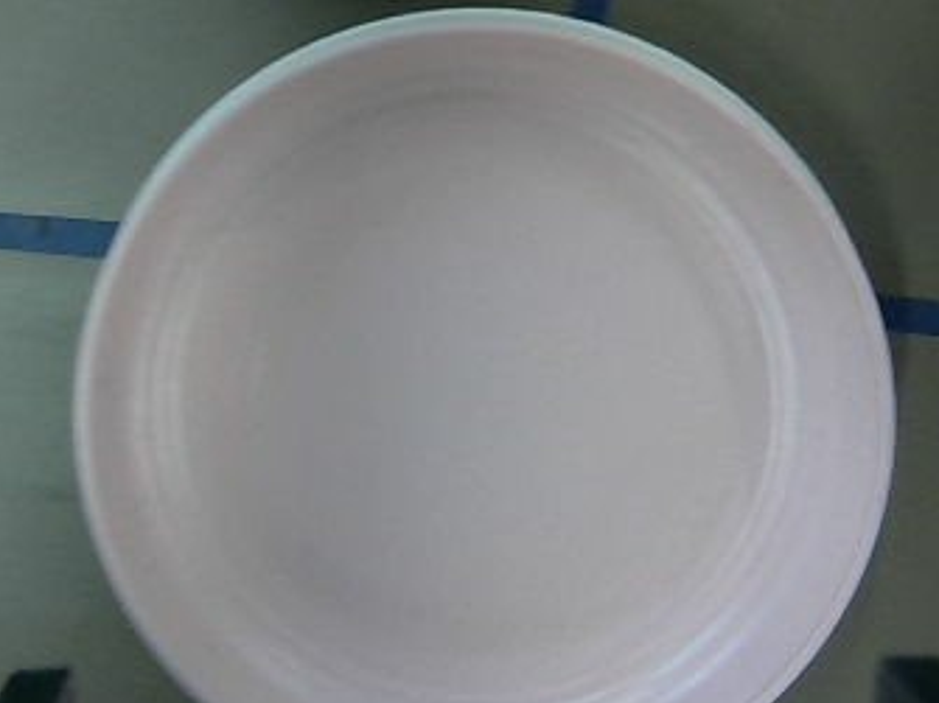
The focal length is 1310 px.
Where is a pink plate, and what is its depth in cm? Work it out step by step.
Location: (486, 401)
Edge pixels: (73, 429), (891, 395)
Size in pixels = sqrt((891 - 73)^2 + (429 - 395)^2) = 819 px
Real size ≈ 20.6 cm
Depth = focal length * real size / size in pixels = 1310 * 20.6 / 819 = 32.9 cm
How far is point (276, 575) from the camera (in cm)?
35.8
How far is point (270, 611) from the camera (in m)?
0.358
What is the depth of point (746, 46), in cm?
34.0
